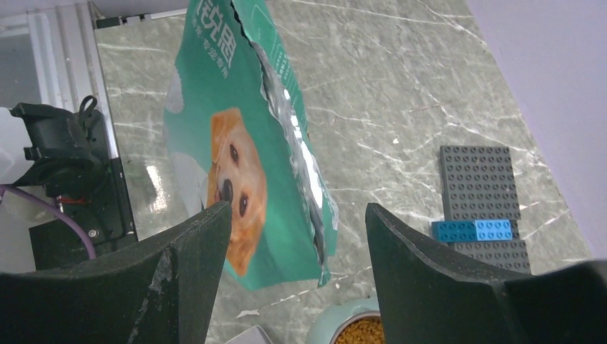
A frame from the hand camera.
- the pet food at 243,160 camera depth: 0.193 m
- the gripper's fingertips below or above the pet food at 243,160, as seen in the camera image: below
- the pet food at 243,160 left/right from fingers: left 0.035 m
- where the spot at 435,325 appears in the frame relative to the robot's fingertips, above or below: below
